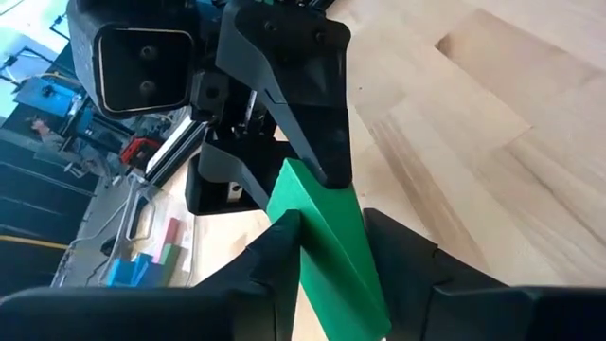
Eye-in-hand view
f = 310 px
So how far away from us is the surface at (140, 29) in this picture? 136 millimeters
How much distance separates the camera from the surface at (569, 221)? 165 millimeters
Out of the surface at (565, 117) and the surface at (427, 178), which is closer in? The surface at (565, 117)
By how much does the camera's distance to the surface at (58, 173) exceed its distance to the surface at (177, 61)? 3910 millimeters
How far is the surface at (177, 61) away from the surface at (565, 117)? 230 millimeters
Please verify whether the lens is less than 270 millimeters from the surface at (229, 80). Yes
